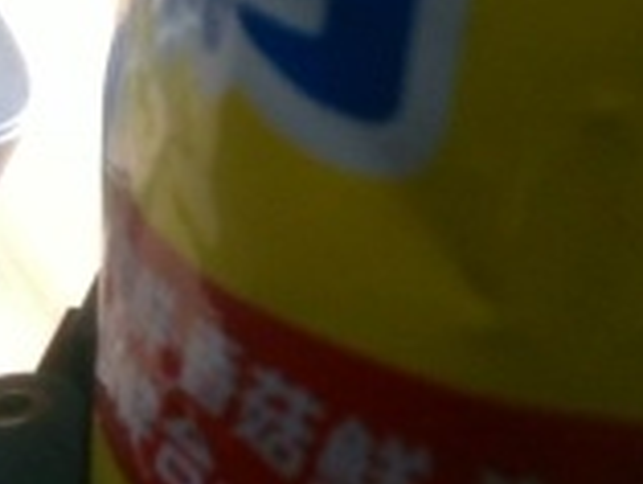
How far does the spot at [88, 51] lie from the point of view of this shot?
36.3 centimetres.
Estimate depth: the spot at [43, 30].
35.3 centimetres.
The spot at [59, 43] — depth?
35.5 centimetres.
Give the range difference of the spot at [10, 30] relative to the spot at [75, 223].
-13.0 centimetres.
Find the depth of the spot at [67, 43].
35.8 centimetres.
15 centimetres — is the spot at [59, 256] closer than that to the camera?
No.
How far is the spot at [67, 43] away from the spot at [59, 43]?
0.4 centimetres.
